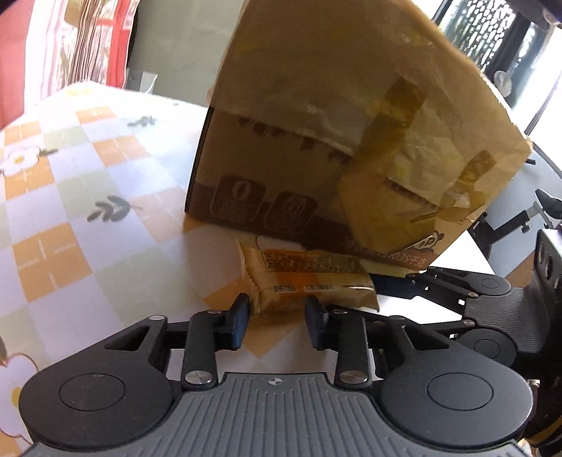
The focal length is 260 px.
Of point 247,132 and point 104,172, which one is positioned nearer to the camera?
point 247,132

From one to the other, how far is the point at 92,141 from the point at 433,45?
0.34 m

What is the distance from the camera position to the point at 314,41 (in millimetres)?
118

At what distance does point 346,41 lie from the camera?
0.382 feet

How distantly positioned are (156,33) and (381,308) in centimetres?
139.9

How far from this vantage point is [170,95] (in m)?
1.14

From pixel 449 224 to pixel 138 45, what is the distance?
141.5cm

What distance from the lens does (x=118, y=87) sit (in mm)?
526

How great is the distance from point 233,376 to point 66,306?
14.2cm

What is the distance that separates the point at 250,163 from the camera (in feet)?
0.60

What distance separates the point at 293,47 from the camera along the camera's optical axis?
4.77 inches

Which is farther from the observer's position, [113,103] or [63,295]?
[113,103]

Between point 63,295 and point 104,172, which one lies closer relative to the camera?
point 63,295

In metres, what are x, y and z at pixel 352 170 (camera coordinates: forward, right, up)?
(0.186, 0.058, 0.050)

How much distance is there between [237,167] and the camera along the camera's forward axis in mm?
183

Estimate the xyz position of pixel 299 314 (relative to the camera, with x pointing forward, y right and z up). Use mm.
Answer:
(200, 19, -61)

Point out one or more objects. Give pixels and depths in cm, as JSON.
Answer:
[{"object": "cardboard box", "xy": [334, 141], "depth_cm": 16.9}, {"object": "snack packet", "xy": [309, 281], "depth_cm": 18.0}, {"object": "table", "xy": [70, 211], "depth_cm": 16.9}]

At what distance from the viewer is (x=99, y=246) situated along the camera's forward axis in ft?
0.54
